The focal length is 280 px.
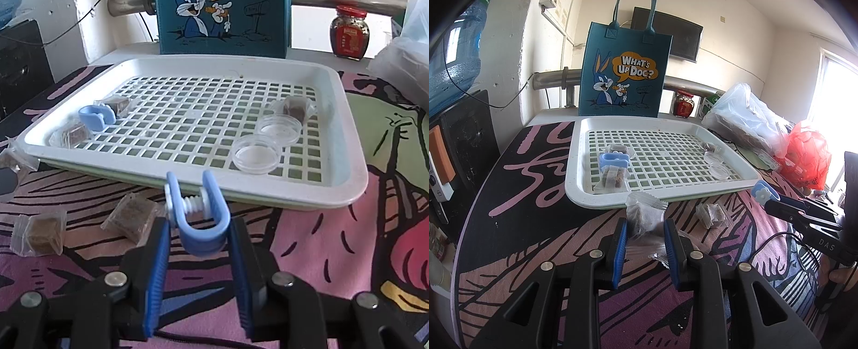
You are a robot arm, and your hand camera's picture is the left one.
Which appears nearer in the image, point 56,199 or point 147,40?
point 56,199

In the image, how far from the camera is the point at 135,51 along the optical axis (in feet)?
1.861

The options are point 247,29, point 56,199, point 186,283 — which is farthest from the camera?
point 247,29

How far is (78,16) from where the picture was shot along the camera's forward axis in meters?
0.487

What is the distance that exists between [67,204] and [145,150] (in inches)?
3.34

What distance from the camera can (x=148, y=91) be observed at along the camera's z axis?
0.356 m

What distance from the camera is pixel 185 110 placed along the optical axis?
30.7 centimetres

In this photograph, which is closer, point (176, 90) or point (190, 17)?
point (176, 90)

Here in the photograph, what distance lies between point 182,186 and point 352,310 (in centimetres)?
13.3

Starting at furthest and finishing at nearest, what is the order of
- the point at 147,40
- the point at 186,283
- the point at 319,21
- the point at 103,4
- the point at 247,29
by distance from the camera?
the point at 319,21 → the point at 147,40 → the point at 103,4 → the point at 247,29 → the point at 186,283

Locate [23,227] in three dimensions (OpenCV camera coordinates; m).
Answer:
(-0.147, 0.044, 0.181)

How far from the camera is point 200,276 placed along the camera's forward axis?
167 millimetres

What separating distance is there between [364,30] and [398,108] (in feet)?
0.724

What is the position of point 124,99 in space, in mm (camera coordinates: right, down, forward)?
(-101, -83, 298)

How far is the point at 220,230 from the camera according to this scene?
0.113 metres

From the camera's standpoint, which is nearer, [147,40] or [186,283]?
[186,283]

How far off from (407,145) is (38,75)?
0.670 m

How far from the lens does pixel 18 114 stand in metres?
0.362

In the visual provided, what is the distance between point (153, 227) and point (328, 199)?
0.348 ft

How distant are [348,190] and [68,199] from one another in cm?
21.8

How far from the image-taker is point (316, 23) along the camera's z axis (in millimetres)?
1365

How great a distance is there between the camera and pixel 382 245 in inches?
6.62

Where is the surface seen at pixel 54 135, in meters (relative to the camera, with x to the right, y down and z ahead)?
(-0.170, -0.039, 0.265)
